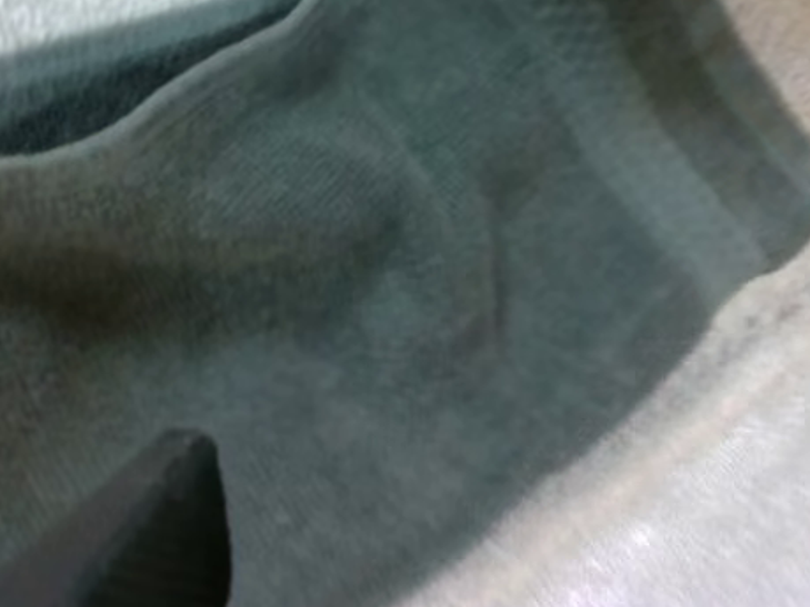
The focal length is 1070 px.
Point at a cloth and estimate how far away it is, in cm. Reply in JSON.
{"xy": [392, 240], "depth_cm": 27.3}
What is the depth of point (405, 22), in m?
0.284
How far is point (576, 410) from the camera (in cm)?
30.8
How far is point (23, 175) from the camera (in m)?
0.221
